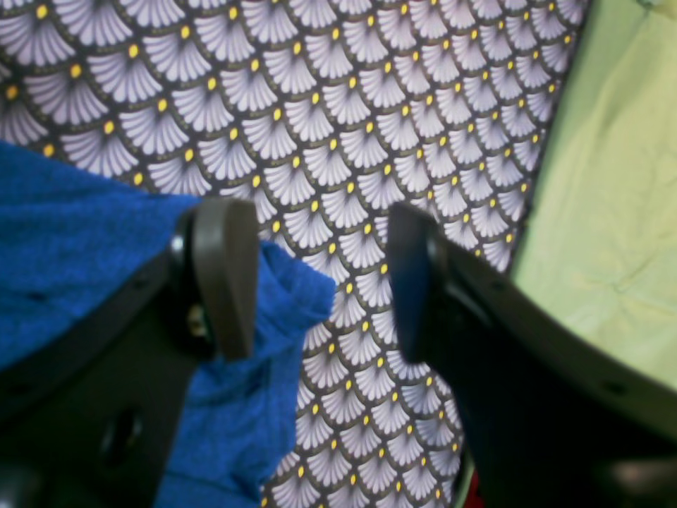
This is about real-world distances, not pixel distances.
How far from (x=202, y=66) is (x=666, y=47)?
1.359 feet

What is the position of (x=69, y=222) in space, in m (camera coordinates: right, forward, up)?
(-0.122, 0.168, 0.014)

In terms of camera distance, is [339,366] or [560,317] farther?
[560,317]

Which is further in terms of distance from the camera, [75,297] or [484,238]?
[484,238]

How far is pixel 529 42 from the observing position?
0.296m

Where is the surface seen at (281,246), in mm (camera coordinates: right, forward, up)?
(-34, 223, 4)

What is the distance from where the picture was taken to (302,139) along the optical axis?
0.734 ft

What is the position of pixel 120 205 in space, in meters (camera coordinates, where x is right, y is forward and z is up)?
(-0.103, 0.177, 0.023)

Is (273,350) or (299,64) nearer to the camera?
(273,350)

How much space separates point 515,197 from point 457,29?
0.126 meters

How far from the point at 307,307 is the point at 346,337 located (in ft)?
0.218

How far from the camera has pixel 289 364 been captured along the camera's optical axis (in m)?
0.229

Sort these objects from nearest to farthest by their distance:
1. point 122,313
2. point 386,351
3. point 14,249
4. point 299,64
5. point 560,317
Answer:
point 122,313, point 14,249, point 299,64, point 386,351, point 560,317

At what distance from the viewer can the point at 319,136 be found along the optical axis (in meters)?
0.228

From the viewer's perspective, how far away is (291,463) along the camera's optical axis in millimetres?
239

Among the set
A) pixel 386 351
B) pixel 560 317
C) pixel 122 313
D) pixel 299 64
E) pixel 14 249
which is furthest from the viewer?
pixel 560 317

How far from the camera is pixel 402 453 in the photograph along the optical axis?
0.901 feet

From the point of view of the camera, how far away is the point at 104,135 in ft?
0.595

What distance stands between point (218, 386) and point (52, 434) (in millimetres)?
166

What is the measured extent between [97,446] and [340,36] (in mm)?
235

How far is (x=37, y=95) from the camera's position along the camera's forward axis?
167 millimetres

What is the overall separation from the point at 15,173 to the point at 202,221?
137 millimetres

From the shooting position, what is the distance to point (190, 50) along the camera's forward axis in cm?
19.4
